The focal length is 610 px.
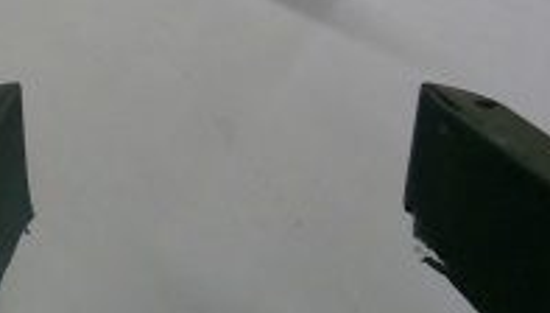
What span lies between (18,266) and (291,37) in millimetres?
121

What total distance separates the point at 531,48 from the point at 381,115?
6.6cm

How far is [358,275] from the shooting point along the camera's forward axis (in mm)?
182

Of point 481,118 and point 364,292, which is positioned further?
point 364,292

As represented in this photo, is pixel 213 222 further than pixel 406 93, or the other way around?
pixel 406 93

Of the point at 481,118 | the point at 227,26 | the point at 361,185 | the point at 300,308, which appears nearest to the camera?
the point at 481,118

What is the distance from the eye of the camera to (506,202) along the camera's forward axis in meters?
0.087

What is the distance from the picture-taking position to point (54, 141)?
18.6 cm

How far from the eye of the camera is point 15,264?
16.6 cm

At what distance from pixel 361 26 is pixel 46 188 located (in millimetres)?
126

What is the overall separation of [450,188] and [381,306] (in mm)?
89

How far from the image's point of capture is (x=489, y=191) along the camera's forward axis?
90mm

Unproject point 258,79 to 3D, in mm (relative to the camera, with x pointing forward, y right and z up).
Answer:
(210, -6, 26)

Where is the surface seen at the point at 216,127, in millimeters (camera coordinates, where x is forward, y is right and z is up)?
(198, -19, 10)

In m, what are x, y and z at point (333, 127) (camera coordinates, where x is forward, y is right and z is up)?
(0.205, 0.018, 0.010)

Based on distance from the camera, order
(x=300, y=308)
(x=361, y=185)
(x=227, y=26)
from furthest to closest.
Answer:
(x=227, y=26), (x=361, y=185), (x=300, y=308)

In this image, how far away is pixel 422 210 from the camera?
0.351ft

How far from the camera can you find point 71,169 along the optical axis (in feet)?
0.600

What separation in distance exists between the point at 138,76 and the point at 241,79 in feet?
0.117

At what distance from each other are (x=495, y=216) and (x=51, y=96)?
15.0 cm

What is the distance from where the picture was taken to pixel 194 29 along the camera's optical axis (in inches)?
8.51

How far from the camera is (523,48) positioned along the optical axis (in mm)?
232

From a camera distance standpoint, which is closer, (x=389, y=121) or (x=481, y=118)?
(x=481, y=118)
